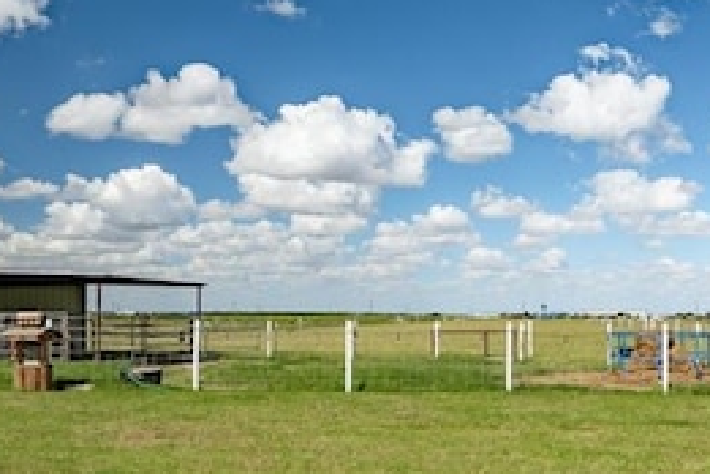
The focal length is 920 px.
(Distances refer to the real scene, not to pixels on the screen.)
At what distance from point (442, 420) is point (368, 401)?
2954mm

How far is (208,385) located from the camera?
1962 centimetres

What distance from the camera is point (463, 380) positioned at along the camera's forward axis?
66.0ft

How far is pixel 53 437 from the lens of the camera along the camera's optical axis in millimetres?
12327

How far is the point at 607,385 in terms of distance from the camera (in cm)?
1898

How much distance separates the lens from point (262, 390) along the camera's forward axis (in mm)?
18142

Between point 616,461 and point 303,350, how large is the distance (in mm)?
27479

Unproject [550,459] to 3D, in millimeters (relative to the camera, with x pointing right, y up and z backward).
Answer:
(2190, -2493, -9901)

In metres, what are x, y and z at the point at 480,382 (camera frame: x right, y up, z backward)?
(2.73, -3.18, -19.50)

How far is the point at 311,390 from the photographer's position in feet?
59.4

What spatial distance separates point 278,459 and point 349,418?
12.3 feet

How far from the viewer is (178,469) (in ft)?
32.1

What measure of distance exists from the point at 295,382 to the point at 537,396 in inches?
217

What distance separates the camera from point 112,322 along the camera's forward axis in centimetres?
3357

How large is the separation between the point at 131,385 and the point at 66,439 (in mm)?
7391

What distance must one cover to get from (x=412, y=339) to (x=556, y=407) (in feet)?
113

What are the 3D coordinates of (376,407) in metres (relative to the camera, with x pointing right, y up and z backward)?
(0.39, -2.89, -15.32)

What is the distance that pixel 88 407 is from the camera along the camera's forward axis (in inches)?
621
